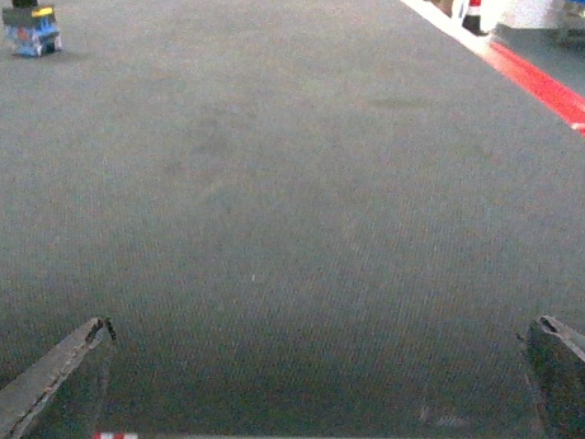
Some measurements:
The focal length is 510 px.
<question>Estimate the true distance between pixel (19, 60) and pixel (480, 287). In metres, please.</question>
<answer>Close to 0.419 m.</answer>
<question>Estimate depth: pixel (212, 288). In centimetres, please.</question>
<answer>Roughly 19.9 cm.</answer>
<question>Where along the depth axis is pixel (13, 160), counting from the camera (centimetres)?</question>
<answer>Its depth is about 27.0 cm.</answer>
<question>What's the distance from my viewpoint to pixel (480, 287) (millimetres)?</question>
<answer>207 mm from the camera.</answer>
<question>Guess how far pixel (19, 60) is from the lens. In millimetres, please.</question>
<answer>About 432 mm.</answer>
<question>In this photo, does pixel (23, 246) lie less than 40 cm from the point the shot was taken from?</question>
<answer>Yes</answer>
